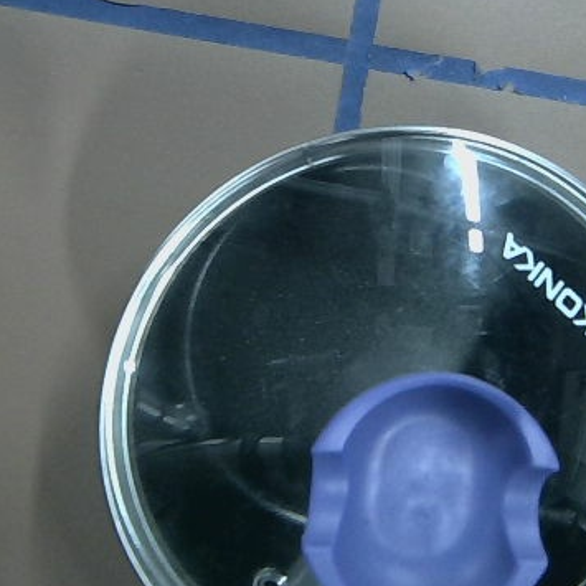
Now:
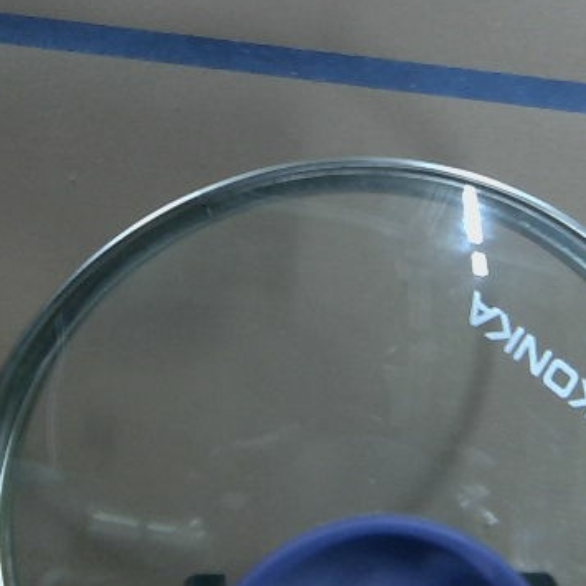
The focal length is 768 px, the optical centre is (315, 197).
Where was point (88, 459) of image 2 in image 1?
out of view
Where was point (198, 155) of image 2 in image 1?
out of view
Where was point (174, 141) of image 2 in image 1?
out of view
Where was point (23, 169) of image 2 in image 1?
out of view
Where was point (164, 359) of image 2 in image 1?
out of view
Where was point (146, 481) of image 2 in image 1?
out of view
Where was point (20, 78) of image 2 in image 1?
out of view
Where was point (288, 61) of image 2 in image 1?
out of view
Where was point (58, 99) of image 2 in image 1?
out of view
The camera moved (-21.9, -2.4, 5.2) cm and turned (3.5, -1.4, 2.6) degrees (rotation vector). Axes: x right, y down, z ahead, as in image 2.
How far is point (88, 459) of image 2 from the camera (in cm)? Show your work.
In image 1: out of view, so can't triangulate
Depth by eye ≈ 21.5 cm
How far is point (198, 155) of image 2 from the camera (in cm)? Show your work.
In image 1: out of view, so can't triangulate
Depth by eye ≈ 25.2 cm
